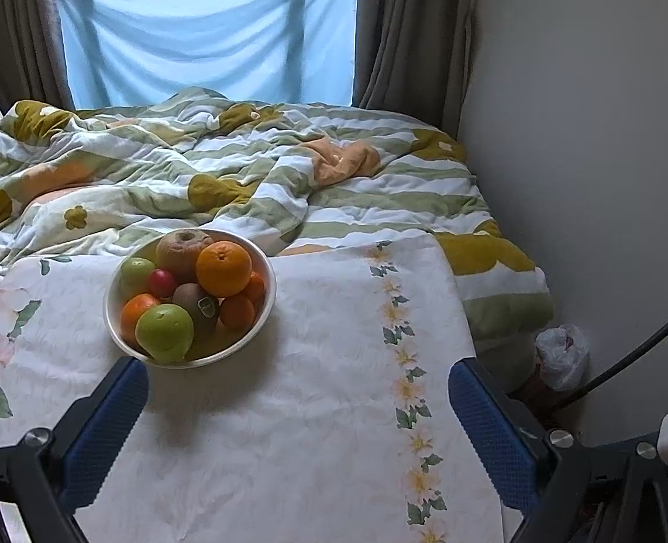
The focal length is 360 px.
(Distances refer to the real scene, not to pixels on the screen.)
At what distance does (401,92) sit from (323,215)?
2.753 feet

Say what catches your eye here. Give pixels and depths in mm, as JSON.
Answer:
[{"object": "sticker", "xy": [206, 307], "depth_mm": 348}]

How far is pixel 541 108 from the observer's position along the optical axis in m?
0.810

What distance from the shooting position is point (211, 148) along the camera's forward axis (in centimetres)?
101.7

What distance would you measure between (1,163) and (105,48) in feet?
2.444

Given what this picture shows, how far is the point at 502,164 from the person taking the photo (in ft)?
3.456

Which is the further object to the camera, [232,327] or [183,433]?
[232,327]

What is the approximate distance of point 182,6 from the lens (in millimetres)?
1080

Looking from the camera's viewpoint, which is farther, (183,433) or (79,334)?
(79,334)

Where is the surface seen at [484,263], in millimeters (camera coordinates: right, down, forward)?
(280, -14, 625)

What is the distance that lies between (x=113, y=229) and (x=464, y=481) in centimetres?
83.5

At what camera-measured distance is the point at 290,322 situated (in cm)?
40.0

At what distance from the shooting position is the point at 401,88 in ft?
4.320

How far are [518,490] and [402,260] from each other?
421 mm

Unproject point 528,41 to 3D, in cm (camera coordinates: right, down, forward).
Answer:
(59.8, -66.0, 78.6)

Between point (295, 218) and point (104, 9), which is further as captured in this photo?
point (104, 9)

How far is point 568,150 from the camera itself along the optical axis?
0.732 metres

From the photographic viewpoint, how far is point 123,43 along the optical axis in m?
1.128
